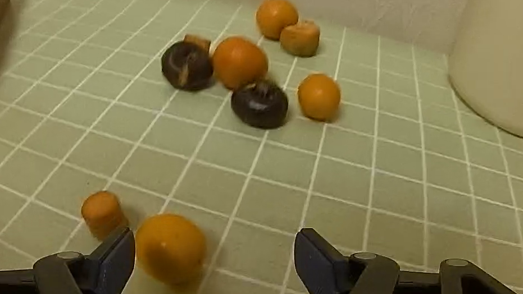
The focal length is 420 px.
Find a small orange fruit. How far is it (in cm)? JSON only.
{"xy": [169, 243], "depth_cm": 18.4}
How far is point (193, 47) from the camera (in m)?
0.32
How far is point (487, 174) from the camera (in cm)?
25.8
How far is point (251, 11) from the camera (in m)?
0.43
